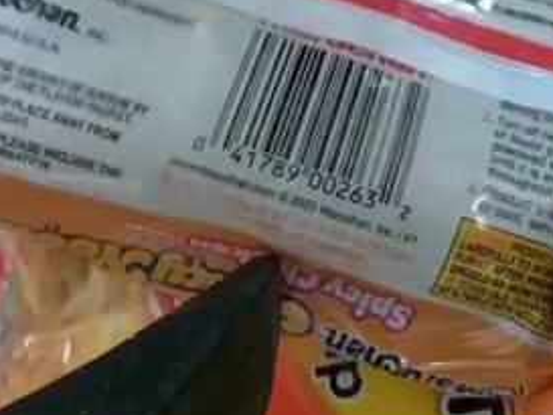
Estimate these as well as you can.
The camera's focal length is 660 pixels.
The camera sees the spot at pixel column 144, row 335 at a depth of 8 centimeters.
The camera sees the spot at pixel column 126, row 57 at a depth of 11 centimeters.
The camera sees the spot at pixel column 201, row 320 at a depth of 8 centimeters.
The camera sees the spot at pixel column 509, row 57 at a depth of 11 centimeters.
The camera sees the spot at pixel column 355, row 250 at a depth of 11 centimeters.
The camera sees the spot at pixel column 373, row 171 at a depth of 11 centimeters.
